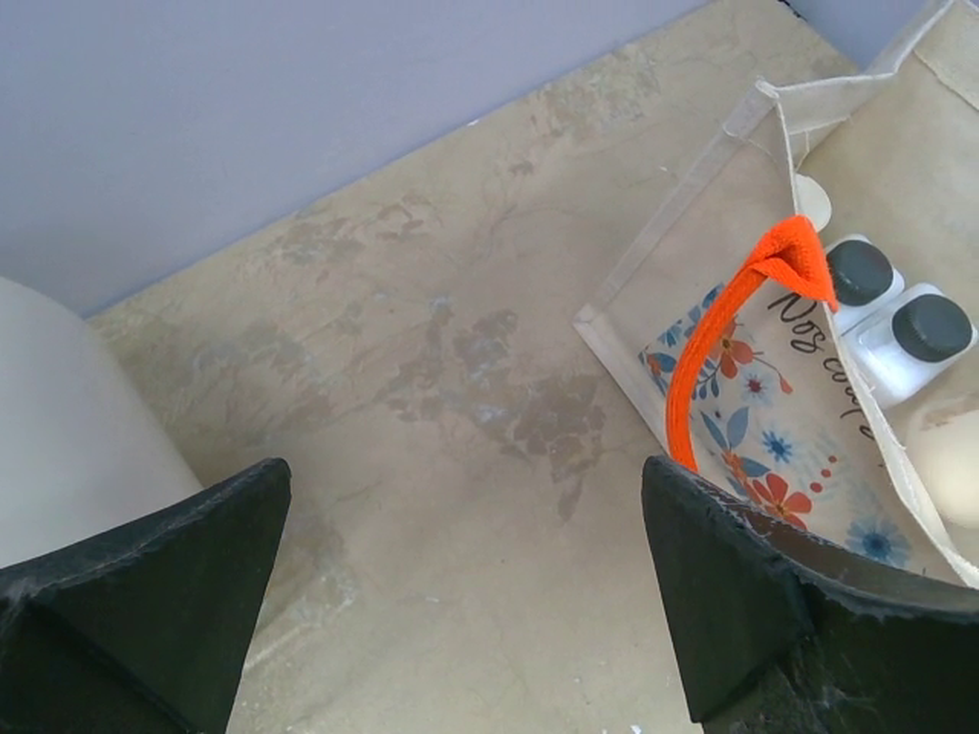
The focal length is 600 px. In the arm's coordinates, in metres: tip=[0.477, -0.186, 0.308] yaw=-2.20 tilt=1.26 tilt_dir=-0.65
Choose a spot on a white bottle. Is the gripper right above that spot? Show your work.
White bottle: pixel (915, 337)
Where the gripper would land: (446, 581)
Error right in the picture ≈ 0.240 m
Error up in the picture ≈ 0.107 m
Picture right, in the arm's axes = (cos(yaw), sin(yaw)) = (cos(-2.20), sin(-2.20)) = (-0.589, -0.808)
Picture up, in the arm's axes = (-sin(yaw), cos(yaw)) = (0.808, -0.589)
Move = error right × picture right + error up × picture up = 0.240 × (-0.589, -0.808) + 0.107 × (0.808, -0.589) = (-0.055, -0.257) m
New position = tip + move = (0.477, -0.186) + (-0.055, -0.257) = (0.422, -0.443) m
Distance to move = √((-0.055)² + (-0.257)²) = 0.263 m
Lined up (within 0.02 m)? 0.263 ≥ 0.02, so no
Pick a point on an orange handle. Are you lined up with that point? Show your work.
Orange handle: pixel (787, 256)
Where the gripper would land: (446, 581)
Error right in the picture ≈ 0.135 m
Error up in the picture ≈ 0.109 m
Picture right, in the arm's axes = (cos(yaw), sin(yaw)) = (cos(-2.20), sin(-2.20)) = (-0.589, -0.808)
Picture up, in the arm's axes = (-sin(yaw), cos(yaw)) = (0.808, -0.589)
Move = error right × picture right + error up × picture up = 0.135 × (-0.589, -0.808) + 0.109 × (0.808, -0.589) = (0.009, -0.173) m
New position = tip + move = (0.477, -0.186) + (0.009, -0.173) = (0.486, -0.359) m
Distance to move = √(0.009² + (-0.173)²) = 0.173 m
Lined up (within 0.02 m)? 0.173 ≥ 0.02, so no
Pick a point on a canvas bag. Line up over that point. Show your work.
Canvas bag: pixel (790, 431)
Where the gripper would land: (446, 581)
Error right in the picture ≈ 0.185 m
Error up in the picture ≈ 0.068 m
Picture right, in the arm's axes = (cos(yaw), sin(yaw)) = (cos(-2.20), sin(-2.20)) = (-0.589, -0.808)
Picture up, in the arm's axes = (-sin(yaw), cos(yaw)) = (0.808, -0.589)
Move = error right × picture right + error up × picture up = 0.185 × (-0.589, -0.808) + 0.068 × (0.808, -0.589) = (-0.054, -0.190) m
New position = tip + move = (0.477, -0.186) + (-0.054, -0.190) = (0.423, -0.376) m
Distance to move = √((-0.054)² + (-0.190)²) = 0.198 m
Lined up before moving (within 0.02 m)? 0.198 ≥ 0.02, so no
